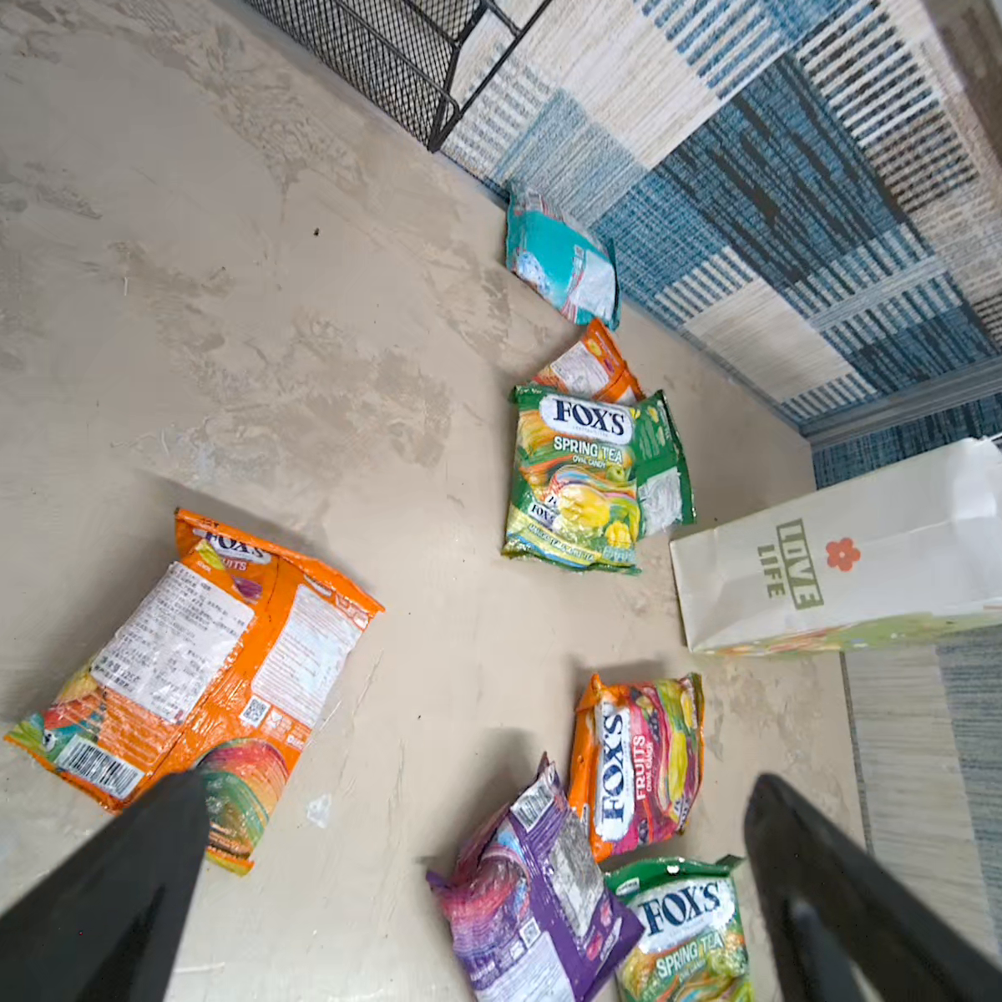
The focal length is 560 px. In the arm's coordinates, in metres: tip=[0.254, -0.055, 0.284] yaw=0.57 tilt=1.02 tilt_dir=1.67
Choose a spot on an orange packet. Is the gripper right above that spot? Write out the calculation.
Orange packet: pixel (205, 686)
Going straight down, the gripper lands at: (178, 758)
Gap right in the picture ≈ -0.001 m
Gap up in the picture ≈ 0.032 m
Picture right, in the arm's axes = (cos(yaw), sin(yaw)) = (cos(0.57), sin(0.57)) = (0.842, 0.540)
Picture up, in the arm's axes = (-sin(yaw), cos(yaw)) = (-0.540, 0.842)
Move = gap right · picture right + gap up · picture up = -0.001 · (0.842, 0.540) + 0.032 · (-0.540, 0.842) = (-0.018, 0.026) m
New position = tip + move = (0.254, -0.055) + (-0.018, 0.026) = (0.236, -0.029) m
Length of the move = √((-0.018)² + 0.026²) = 0.032 m
Lined up (within 0.02 m)? 0.032 ≥ 0.02, so no
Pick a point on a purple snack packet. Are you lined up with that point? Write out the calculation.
Purple snack packet: pixel (544, 933)
Going straight down, the gripper lands at: (178, 758)
Gap right in the picture ≈ 0.224 m
Gap up in the picture ≈ -0.099 m
Picture right, in the arm's axes = (cos(yaw), sin(yaw)) = (cos(0.57), sin(0.57)) = (0.842, 0.540)
Picture up, in the arm's axes = (-sin(yaw), cos(yaw)) = (-0.540, 0.842)
Move = gap right · picture right + gap up · picture up = 0.224 · (0.842, 0.540) + (-0.099) · (-0.540, 0.842) = (0.242, 0.038) m
New position = tip + move = (0.254, -0.055) + (0.242, 0.038) = (0.496, -0.017) m
Length of the move = √(0.242² + 0.038²) = 0.245 m
Lined up (within 0.02 m)? 0.245 ≥ 0.02, so no
